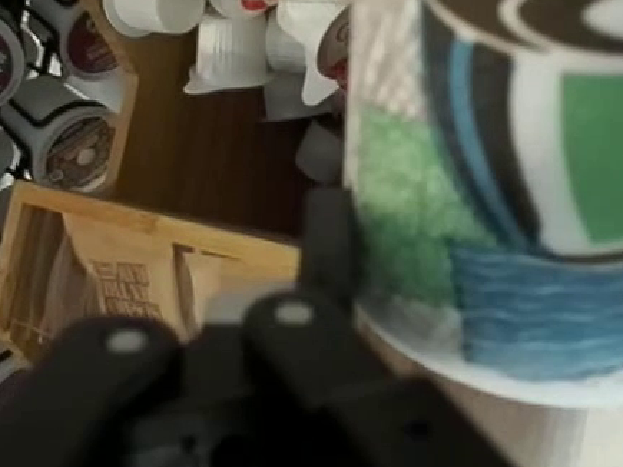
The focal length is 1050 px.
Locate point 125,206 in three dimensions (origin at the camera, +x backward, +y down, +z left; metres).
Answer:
(-0.372, -0.010, 0.065)

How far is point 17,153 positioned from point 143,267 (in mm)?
165

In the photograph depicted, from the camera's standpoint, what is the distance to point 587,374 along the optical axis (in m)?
0.141

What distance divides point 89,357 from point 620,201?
60 mm

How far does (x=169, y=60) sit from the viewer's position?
1.446ft

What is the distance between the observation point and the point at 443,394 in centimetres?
10.1

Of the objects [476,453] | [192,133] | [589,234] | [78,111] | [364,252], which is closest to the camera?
[476,453]

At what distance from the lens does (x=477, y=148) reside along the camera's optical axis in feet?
0.376

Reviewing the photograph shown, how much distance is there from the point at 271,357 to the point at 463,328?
34mm

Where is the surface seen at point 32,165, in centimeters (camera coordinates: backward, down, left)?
(-50.2, -3.3, 13.2)

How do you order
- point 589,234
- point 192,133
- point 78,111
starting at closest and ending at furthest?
point 589,234
point 192,133
point 78,111

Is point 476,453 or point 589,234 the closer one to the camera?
point 476,453

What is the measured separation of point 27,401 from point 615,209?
65 millimetres

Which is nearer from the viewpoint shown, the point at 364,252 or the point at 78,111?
the point at 364,252

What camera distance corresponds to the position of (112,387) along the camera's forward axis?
0.357ft

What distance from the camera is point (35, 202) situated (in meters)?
0.404

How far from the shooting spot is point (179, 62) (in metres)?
0.443

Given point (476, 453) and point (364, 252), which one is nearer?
point (476, 453)

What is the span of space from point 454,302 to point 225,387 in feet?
0.111

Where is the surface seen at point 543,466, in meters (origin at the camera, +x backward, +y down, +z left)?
(-0.404, 0.087, -0.088)

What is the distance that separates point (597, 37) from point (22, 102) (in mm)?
441

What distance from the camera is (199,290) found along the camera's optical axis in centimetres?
35.5

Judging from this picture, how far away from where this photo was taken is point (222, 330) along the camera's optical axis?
0.129m
